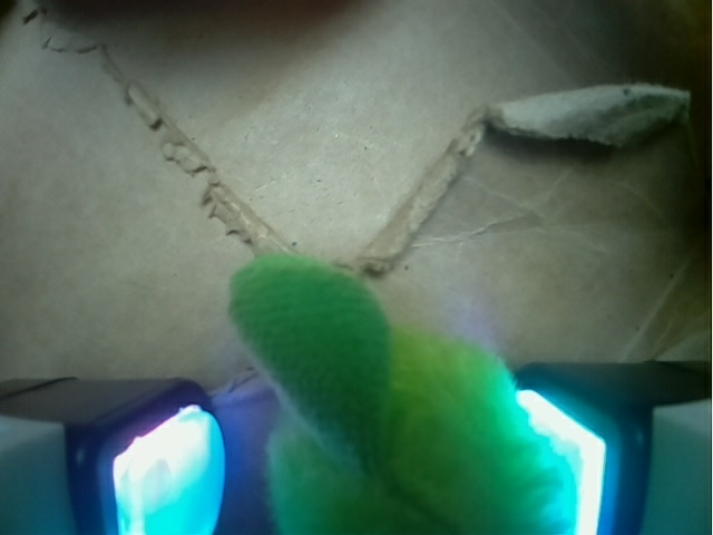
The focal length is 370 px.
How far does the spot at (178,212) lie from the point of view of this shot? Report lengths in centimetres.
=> 6.1
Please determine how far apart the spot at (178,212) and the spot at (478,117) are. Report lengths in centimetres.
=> 5.6
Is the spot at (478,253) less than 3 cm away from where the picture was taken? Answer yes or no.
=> No
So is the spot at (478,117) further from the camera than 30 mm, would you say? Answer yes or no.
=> Yes
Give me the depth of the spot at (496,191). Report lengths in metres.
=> 0.061
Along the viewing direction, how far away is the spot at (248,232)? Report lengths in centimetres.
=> 6.1
